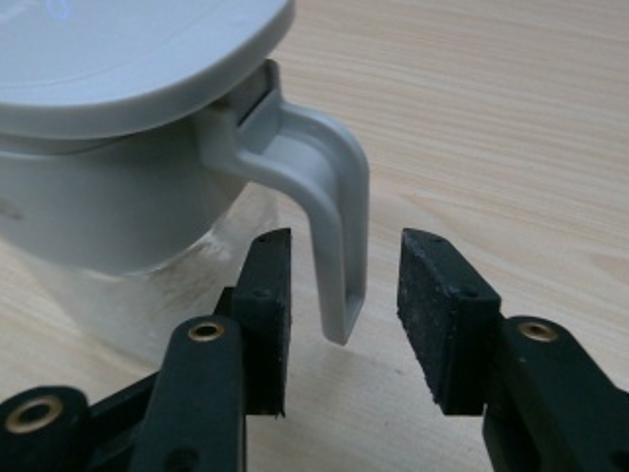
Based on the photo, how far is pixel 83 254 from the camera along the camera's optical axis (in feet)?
0.317

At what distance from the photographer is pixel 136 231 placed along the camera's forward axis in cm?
9.4

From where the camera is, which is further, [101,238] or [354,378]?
[354,378]

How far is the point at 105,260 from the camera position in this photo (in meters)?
0.099

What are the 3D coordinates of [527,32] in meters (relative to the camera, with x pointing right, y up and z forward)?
(0.160, 0.153, 0.320)

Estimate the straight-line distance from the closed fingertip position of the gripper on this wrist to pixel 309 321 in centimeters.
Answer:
6.2

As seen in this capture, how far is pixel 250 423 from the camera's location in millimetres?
143

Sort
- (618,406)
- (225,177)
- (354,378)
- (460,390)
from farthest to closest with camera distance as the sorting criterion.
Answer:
(354,378) > (225,177) > (460,390) > (618,406)

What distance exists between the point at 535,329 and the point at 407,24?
0.314 m

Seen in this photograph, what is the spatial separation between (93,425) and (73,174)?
4.4 cm

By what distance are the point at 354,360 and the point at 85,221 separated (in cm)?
10.5

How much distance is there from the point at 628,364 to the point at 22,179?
0.195 m

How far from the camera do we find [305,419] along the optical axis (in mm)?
144

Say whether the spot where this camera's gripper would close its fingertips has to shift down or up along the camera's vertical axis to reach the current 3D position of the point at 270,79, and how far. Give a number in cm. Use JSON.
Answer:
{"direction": "up", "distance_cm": 4.0}

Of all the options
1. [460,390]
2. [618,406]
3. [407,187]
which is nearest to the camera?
[618,406]

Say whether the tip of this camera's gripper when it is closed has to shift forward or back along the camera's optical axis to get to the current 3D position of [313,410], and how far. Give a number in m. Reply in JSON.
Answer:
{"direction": "forward", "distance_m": 0.033}

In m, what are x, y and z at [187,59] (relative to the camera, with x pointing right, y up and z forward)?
(-0.021, 0.029, 0.069)

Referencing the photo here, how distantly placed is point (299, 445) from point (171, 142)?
0.347 ft

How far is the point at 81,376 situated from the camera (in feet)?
0.499

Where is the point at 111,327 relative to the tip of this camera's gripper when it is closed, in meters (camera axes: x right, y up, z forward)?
(-0.079, -0.026, 0.036)

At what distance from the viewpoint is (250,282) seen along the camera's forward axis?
7.9 cm

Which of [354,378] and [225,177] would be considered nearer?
[225,177]

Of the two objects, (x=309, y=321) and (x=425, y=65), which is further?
(x=425, y=65)

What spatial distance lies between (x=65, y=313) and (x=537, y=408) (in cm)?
16.7

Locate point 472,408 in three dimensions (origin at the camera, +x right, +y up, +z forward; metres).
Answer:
(0.029, -0.032, 0.078)

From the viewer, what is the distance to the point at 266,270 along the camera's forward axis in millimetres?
83

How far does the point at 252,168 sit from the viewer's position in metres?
0.090
